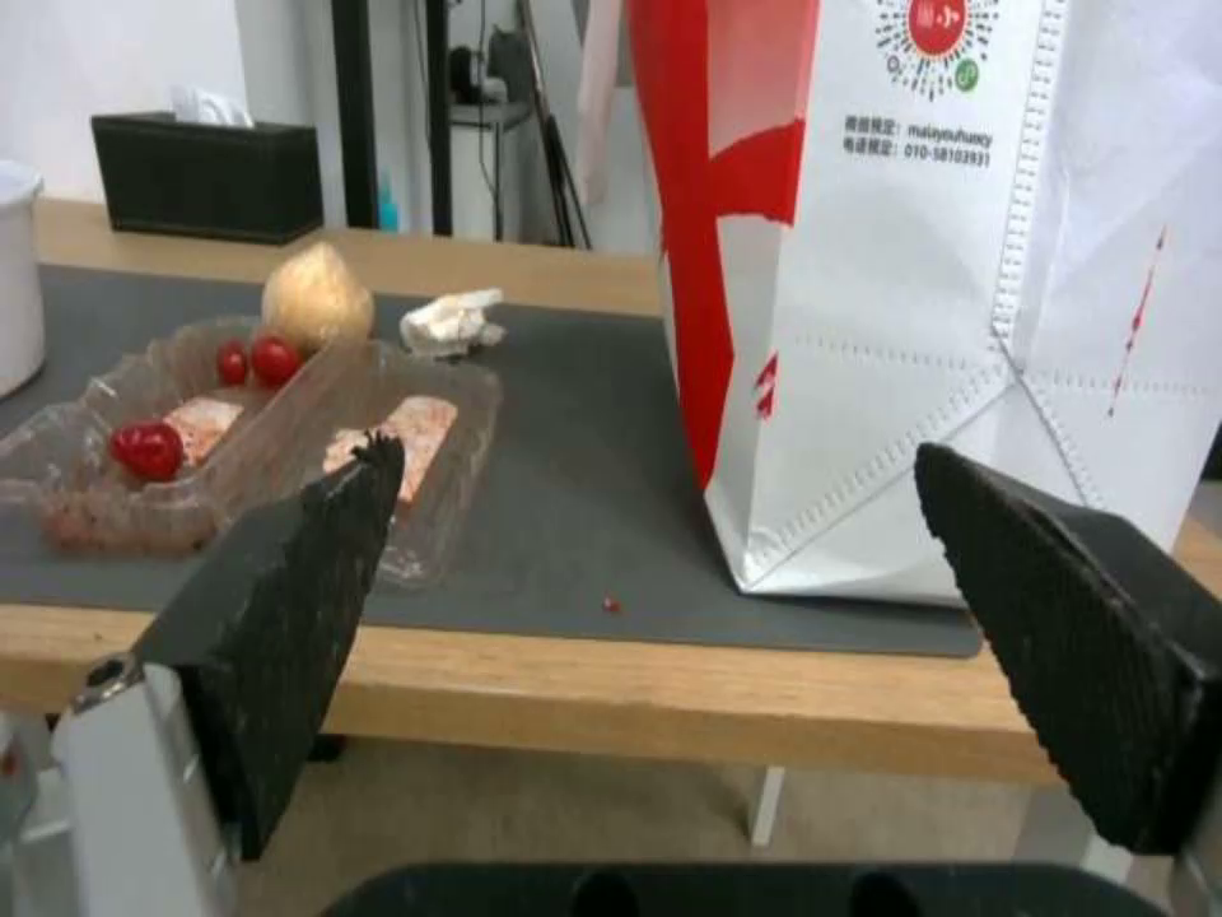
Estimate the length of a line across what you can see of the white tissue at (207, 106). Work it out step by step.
Real size ≈ 8.8 cm
Opposite edges: (172, 102), (246, 111)
Size in pixels = √((246 - 172)² + (111 - 102)²) = 75 px
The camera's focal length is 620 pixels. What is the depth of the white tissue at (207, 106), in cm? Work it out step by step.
Distance = focal length · real size / size in pixels = 620 · 8.8 / 75 = 72.7 cm
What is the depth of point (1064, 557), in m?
0.084
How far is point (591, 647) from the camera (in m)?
0.269
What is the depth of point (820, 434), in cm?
27.4
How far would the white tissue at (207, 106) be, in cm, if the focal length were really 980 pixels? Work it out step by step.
Distance = focal length · real size / size in pixels = 980 · 8.8 / 75 = 115.0 cm
